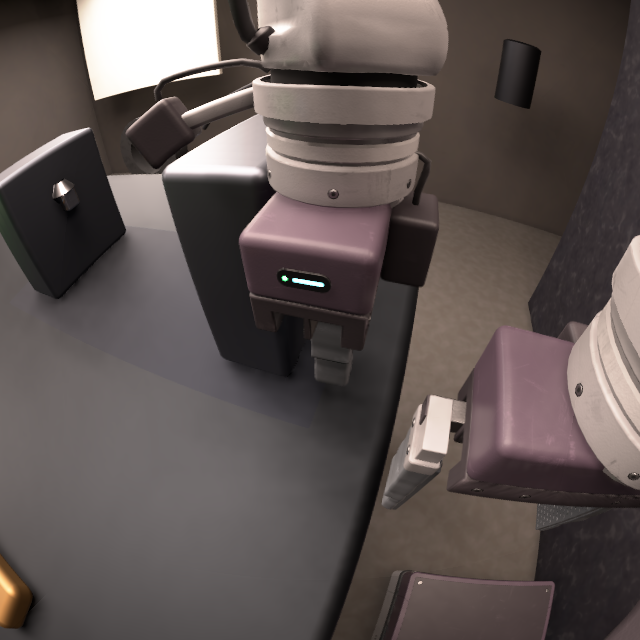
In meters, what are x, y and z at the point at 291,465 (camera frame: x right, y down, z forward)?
(-0.021, 0.107, 0.226)

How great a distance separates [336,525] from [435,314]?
1.30 metres

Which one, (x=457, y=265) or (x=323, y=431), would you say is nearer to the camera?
(x=323, y=431)

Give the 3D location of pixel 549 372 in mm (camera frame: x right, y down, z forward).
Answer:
(72, 17, 86)

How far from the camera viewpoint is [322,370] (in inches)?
9.14

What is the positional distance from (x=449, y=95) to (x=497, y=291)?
119.6 cm

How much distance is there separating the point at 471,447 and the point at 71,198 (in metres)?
0.46

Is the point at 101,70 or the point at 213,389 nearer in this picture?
the point at 213,389

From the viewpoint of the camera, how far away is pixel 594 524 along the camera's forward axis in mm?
519

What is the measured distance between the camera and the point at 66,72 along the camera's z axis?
1.70 meters

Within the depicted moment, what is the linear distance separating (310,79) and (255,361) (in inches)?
8.60

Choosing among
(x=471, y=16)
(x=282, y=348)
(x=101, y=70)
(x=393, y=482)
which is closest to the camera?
(x=393, y=482)

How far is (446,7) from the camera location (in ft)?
3.75

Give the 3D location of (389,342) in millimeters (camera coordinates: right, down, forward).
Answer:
(65, 21, 302)

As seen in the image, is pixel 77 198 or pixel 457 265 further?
pixel 457 265

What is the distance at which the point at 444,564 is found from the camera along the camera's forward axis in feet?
2.40

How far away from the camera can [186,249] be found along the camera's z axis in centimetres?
19.4

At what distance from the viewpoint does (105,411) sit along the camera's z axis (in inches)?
9.78

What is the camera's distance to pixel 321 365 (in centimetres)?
22.9

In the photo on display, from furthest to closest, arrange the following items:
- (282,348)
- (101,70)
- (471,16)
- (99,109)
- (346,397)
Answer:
(99,109) > (101,70) > (471,16) > (346,397) > (282,348)

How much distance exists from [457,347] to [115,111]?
3263mm

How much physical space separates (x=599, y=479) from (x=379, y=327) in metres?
0.25

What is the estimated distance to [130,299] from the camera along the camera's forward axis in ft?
1.13
